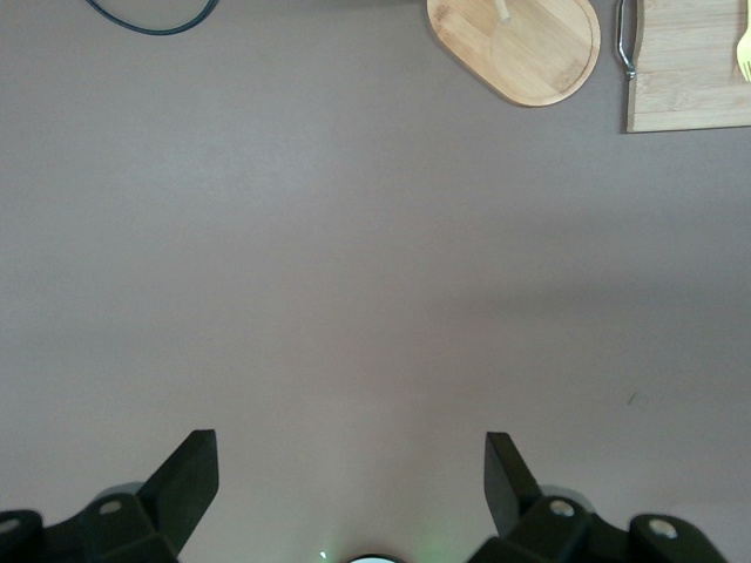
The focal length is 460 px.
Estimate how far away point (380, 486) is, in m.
0.679
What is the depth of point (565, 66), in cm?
54.0
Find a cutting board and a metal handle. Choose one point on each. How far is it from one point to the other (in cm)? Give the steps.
Cutting board: pixel (535, 58), depth ≈ 53.9 cm
Metal handle: pixel (622, 18), depth ≈ 53.2 cm
Offset across the image ≈ 11.0 cm
Depth offset = 53.9 − 53.2 = 0.7 cm
Total distance = √(offset across the image² + depth offset²) = √(11.0² + 0.7²) = 11.0 cm
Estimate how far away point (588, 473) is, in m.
0.661
